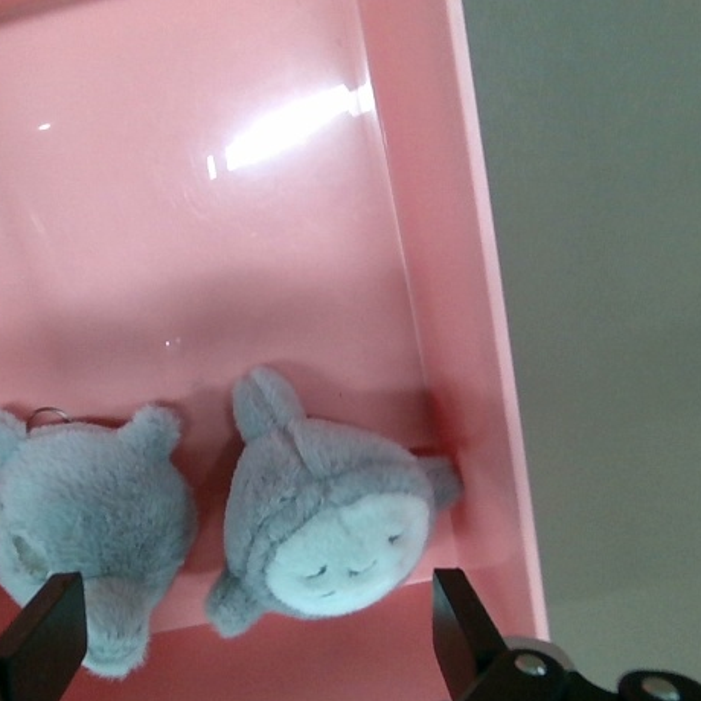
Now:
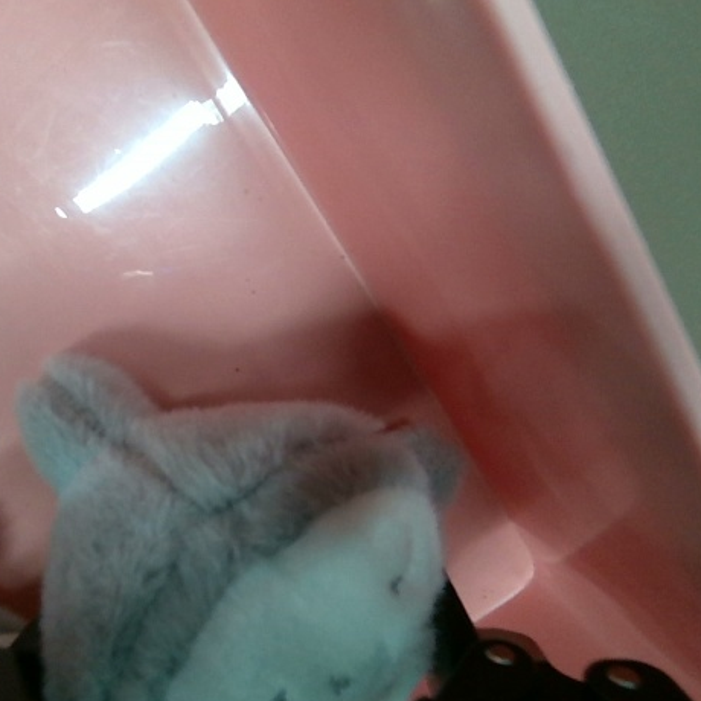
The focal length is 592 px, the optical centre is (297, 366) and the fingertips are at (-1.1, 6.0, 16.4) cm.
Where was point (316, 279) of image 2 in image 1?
[401, 364]
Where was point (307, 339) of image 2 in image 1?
[390, 398]
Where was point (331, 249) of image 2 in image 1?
[411, 343]
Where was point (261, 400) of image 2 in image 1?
[357, 425]
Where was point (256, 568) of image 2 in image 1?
[328, 511]
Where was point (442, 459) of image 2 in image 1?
[448, 483]
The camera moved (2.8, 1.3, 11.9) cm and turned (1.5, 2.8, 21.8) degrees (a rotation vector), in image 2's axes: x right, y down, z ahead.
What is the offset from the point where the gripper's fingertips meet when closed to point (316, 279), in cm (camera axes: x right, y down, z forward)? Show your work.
In image 1: (401, 364)
Lens distortion: small
With the camera's turn undone = (401, 364) rotated by (-1.5, -2.8, -21.8) degrees = (367, 346)
Disparity in y = 346 - 279 = 67 px
Pixels from centre = 346 - 366 = -20 px
Depth = (focal length × move down - pixels from centre × move ahead) / disparity = (592 × 1.3 - (-20) × 11.9) / 67 = (769.6 - (-238)) / 67 = 1007.6 / 67 = 15.0 cm
Right of the camera = (x - centre x) × depth / focal length = (316 - 297) × 15.0 / 592 = 0.5 cm
Down from the camera = (y - centre y) × depth / focal length = (279 - 366) × 15.0 / 592 = -2.2 cm
Offset = (right, down, depth) - fingertips = (0.5, -2.2, 15.0) - (-1.1, 6.0, 16.4) = (1.6, -8.2, -1.4) cm
Would the fingertips close on that exact spot? no
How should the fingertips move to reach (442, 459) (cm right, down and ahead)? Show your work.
In image 1: (448, 483)
Lens distortion: too large to triangulate
Depth ≈ 14.8 cm
Right of the camera = (x - centre x) × depth / focal length = (442 - 297) × 14.8 / 592 = 3.6 cm
Down from the camera = (y - centre y) × depth / focal length = (459 - 366) × 14.8 / 592 = 2.3 cm
Offset = (right, down, depth) - fingertips = (3.6, 2.3, 14.8) - (-1.1, 6.0, 16.4) = (4.7, -3.7, -1.6) cm
Would the fingertips close on that exact spot? no
